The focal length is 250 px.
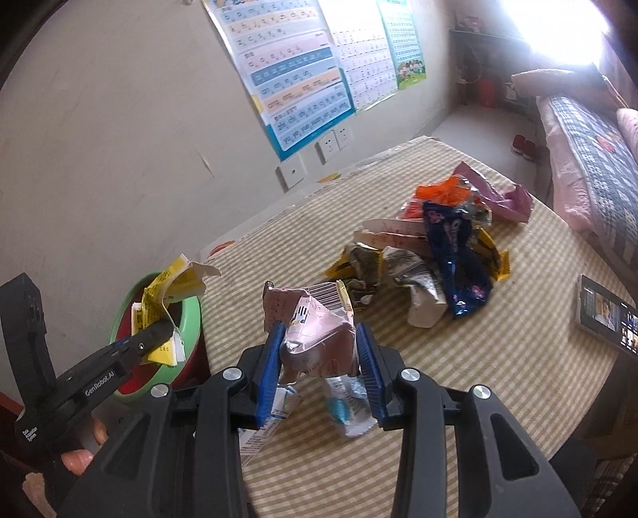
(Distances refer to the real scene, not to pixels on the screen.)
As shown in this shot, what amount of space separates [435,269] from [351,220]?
156 millimetres

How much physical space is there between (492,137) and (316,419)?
5.828 ft

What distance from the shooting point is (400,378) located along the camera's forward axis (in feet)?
0.237

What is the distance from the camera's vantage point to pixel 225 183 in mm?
577

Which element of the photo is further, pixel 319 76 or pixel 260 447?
pixel 319 76

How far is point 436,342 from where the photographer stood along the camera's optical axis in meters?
0.213

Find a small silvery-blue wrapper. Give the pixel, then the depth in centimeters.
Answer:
(346, 406), 17.7 centimeters

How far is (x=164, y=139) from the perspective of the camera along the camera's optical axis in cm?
40.9

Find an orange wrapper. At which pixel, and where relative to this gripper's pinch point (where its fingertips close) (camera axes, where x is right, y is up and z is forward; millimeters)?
(443,195), offset (145, 122, 123)

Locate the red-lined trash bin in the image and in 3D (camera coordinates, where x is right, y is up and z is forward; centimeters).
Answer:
(191, 318), at (-17.9, -7.1, 30.8)

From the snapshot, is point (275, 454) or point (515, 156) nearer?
point (275, 454)

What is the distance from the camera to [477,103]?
4.766ft

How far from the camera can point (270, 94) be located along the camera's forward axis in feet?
1.770

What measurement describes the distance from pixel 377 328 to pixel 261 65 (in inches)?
26.75

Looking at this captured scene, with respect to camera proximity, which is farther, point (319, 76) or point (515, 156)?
point (515, 156)

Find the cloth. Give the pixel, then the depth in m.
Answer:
[498,359], 0.178 m

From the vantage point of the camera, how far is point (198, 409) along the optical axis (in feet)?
0.203

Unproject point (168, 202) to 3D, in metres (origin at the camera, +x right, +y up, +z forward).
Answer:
(-0.353, 0.155, 0.484)

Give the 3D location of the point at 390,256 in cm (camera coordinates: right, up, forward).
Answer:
(7.1, 1.2, 23.7)

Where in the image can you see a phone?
(605, 318)

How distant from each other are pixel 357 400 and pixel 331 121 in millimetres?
825

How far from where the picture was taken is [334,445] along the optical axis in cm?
18.3

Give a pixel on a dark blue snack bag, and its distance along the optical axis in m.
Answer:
[455, 263], 0.214 m
